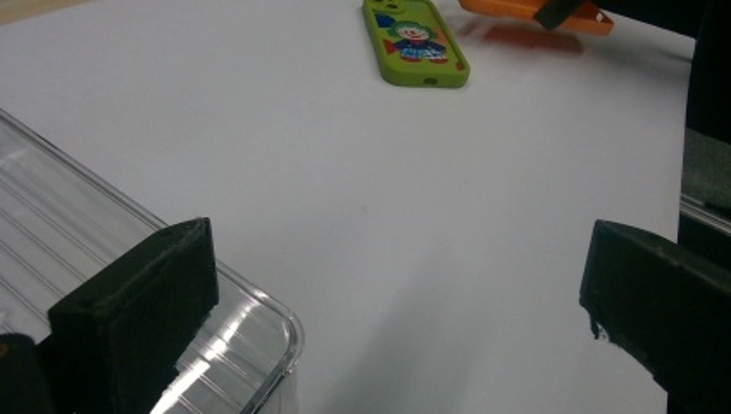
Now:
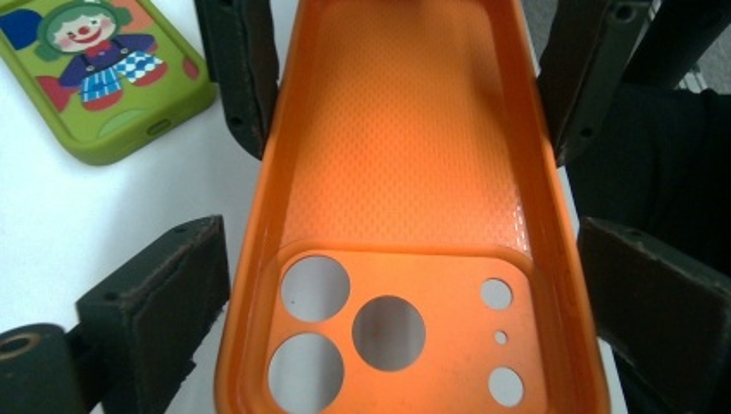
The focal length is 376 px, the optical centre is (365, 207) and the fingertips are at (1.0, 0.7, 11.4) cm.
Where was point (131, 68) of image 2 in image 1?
[429, 54]
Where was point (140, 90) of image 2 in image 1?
[429, 63]
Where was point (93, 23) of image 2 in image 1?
[418, 32]
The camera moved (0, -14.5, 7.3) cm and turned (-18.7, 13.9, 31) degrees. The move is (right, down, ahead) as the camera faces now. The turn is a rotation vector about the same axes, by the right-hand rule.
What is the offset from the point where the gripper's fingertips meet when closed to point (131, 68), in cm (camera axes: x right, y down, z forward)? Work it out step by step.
Same point in image 1: (429, 54)
Lens distortion: small
With the camera's turn undone = (429, 54) rotated by (18.7, -13.9, -31) degrees = (197, -105)
Parallax in y = -105 - 68 = -173 px
Pixels from centre = -105 - 207 = -312 px
Depth = (focal length * move down - pixels from centre * move ahead) / parallax = (376 * (-14.5) - (-312) * 7.3) / (-173) = (-5452 - (-2277.6)) / (-173) = -3174.4 / (-173) = 18.3 cm
Right of the camera ≈ -11.5 cm
Down from the camera ≈ -6.9 cm
Offset = (right, down, depth) - fingertips = (-11.5, -6.9, 18.3) - (1.0, 0.7, 11.4) = (-12.5, -7.6, 6.9) cm
Would the fingertips close on that exact spot? no
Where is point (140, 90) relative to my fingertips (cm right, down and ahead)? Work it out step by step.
Same point in image 1: (429, 63)
Lens distortion: small
With the camera's turn undone = (429, 63) rotated by (18.7, -13.9, -31) degrees = (204, -92)
Parallax in y = -92 - 90 = -182 px
Pixels from centre = -92 - 207 = -299 px
Depth = (focal length * move down - pixels from centre * move ahead) / parallax = (376 * (-14.5) - (-299) * 7.3) / (-182) = (-5452 - (-2182.7)) / (-182) = -3269.3 / (-182) = 18.0 cm
Right of the camera ≈ -10.9 cm
Down from the camera ≈ -5.7 cm
Offset = (right, down, depth) - fingertips = (-10.9, -5.7, 18.0) - (1.0, 0.7, 11.4) = (-11.9, -6.4, 6.6) cm
Would the fingertips close on that exact spot? no
